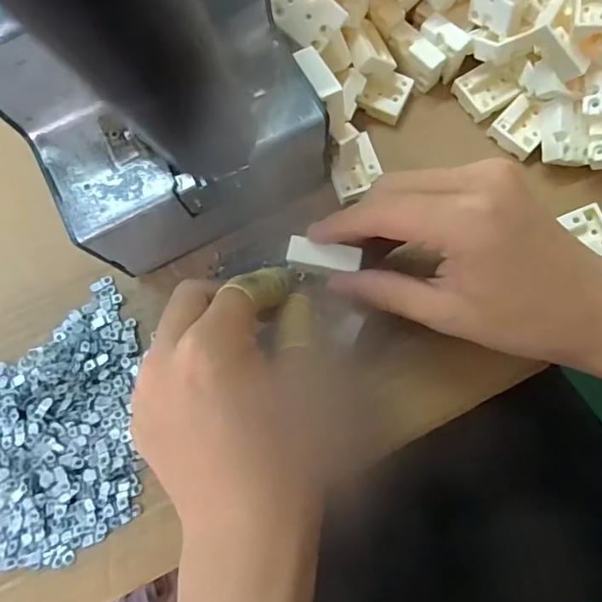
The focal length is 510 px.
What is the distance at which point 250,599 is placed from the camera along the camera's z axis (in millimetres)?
196

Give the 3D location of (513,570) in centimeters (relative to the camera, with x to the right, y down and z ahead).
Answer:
(16.6, 20.7, 42.8)

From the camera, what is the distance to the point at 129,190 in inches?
8.74

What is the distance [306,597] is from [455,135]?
0.250m

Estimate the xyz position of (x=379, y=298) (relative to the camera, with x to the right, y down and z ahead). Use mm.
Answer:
(35, -2, 230)

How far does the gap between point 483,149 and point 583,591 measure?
13.58 inches

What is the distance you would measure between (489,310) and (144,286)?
188mm

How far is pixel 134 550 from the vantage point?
0.897 ft

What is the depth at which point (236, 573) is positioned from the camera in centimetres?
19.8

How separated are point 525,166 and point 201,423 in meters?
0.233

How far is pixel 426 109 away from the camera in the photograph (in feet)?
1.010

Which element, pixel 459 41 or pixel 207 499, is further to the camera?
pixel 459 41

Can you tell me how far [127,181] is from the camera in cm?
22.2

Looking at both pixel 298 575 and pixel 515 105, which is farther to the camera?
pixel 515 105

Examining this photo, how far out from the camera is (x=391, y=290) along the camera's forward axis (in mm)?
228

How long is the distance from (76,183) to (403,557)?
364mm

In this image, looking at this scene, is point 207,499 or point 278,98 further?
point 278,98

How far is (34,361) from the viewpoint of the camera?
11.22 inches

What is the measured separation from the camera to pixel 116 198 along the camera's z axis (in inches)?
8.72

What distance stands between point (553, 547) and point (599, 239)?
0.913 ft

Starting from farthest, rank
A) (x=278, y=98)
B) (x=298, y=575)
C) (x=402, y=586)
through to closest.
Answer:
(x=402, y=586) > (x=278, y=98) > (x=298, y=575)

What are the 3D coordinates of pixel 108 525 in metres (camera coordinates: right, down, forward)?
(-0.095, 0.109, 0.272)

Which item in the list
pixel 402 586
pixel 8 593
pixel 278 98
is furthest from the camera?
pixel 402 586
